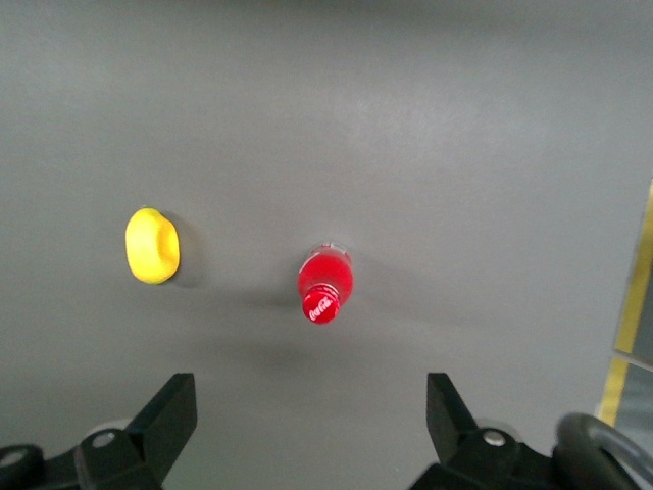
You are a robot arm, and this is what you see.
From the bottle seen at column 327, row 276 to the surface at column 274, row 423 it is 27.5 cm.
Along the camera's viewing axis, the surface at column 17, row 34 is 43.7 cm out.
Of the bottle seen at column 327, row 276 and the surface at column 19, row 96, the lower depth value goes to the bottle seen at column 327, row 276.
The surface at column 491, row 290 has a depth from the camera of 47.6 cm.
From the lens, the surface at column 552, row 197 is about 46.1 cm away.
The distance from the camera to the surface at column 244, row 427 comes out to 50.2 cm.
